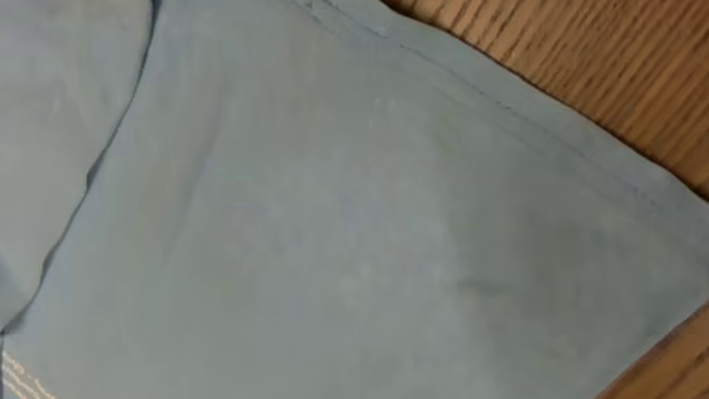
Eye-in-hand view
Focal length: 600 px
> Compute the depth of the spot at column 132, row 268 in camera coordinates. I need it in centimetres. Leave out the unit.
25.4
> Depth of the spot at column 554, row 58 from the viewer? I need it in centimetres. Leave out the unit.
17.4
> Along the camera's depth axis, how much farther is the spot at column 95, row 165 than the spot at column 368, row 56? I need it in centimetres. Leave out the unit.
5.3
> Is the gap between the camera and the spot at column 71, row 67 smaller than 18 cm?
no
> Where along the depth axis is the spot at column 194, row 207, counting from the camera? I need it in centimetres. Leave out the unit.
23.4
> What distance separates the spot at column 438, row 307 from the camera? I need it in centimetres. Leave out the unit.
20.7
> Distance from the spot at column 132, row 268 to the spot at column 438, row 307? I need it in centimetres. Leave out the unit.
13.4
